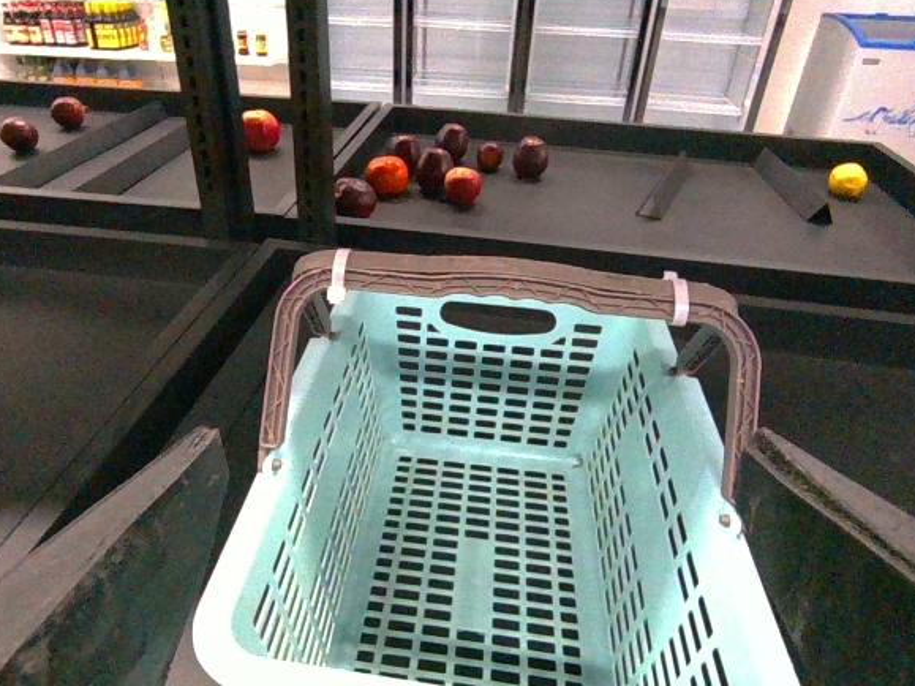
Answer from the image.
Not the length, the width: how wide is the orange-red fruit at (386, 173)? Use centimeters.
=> It's about 8.8 cm across.
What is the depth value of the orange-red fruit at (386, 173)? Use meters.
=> Approximately 1.288 m.
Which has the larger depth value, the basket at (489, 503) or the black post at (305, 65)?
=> The black post is the more distant one.
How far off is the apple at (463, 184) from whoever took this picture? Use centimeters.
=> Maybe 125.7 cm.
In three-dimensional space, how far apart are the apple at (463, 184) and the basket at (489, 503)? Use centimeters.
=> Approximately 79.1 cm.
